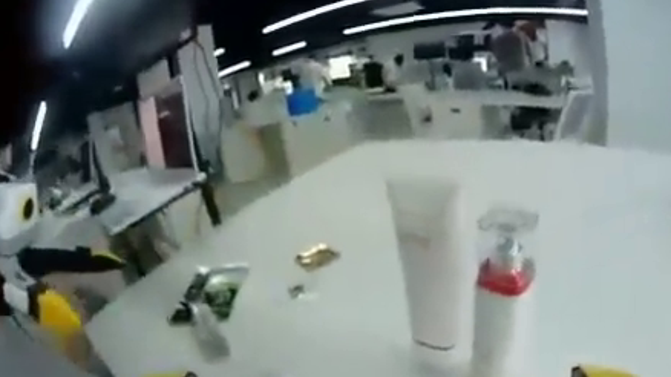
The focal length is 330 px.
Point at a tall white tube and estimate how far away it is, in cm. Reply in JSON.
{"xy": [425, 206], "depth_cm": 23.4}
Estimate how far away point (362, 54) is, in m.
4.564
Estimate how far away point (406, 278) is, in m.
0.272
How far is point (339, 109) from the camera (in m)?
2.656
